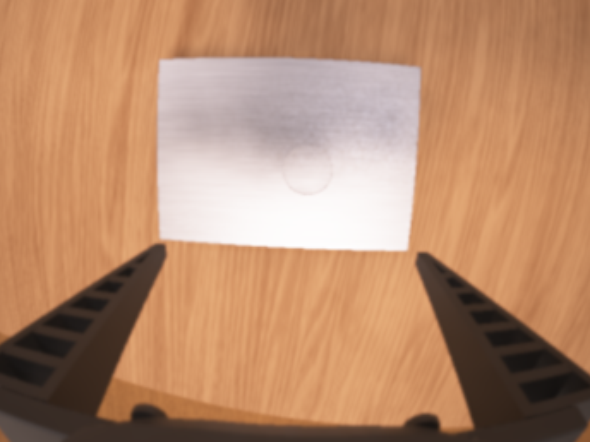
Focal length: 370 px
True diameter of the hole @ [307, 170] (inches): 1.0
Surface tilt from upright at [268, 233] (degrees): 90
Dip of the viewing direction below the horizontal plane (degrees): 75
